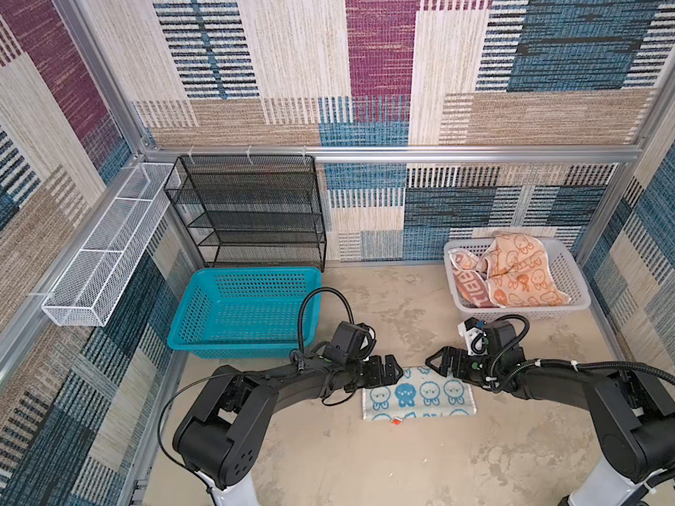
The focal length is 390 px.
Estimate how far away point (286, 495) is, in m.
0.818
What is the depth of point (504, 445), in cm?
87.7
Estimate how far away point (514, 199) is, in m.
1.105
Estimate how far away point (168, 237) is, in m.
1.088
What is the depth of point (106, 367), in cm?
82.8
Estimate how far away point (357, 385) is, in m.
0.839
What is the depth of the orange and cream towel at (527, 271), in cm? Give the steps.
Edges: (527, 235), (527, 307)
Real span ≈ 21.1 cm
Span in the image = 307 − 235 = 72 px
Distance = focal length × real span ÷ span in the image = 390 × 21.1 ÷ 72 = 114.3 cm
